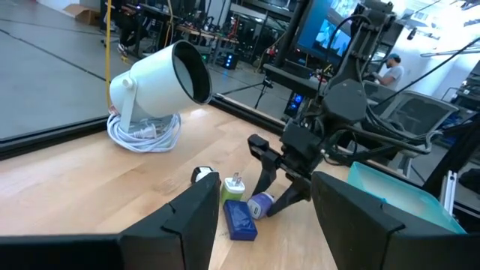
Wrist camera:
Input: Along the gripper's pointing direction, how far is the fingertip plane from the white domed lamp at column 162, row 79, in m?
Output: approximately 0.277 m
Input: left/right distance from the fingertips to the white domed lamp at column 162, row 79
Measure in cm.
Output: left: 13.1 cm
